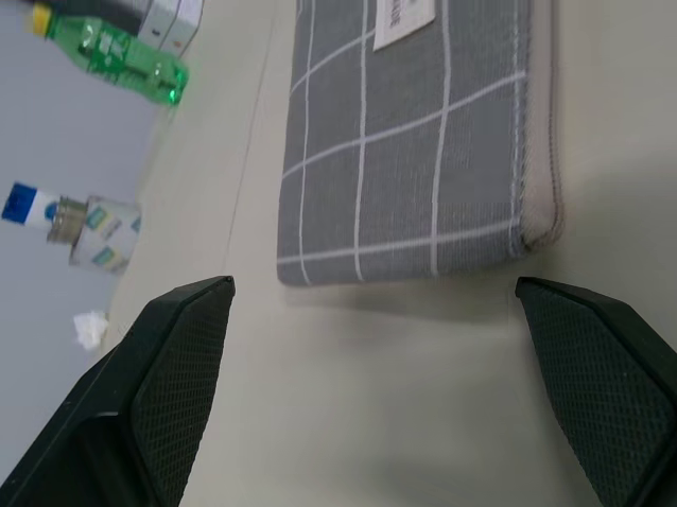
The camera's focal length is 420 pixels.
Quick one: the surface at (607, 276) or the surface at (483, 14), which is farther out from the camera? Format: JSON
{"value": "surface at (483, 14)"}
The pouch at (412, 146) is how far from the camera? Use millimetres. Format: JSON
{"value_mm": 123}
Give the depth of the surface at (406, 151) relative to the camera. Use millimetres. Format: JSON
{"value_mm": 125}
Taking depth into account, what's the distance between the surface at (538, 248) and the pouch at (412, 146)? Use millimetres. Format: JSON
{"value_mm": 47}
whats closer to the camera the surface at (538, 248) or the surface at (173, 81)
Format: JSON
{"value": "surface at (538, 248)"}
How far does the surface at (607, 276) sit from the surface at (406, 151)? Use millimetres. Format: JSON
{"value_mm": 63}
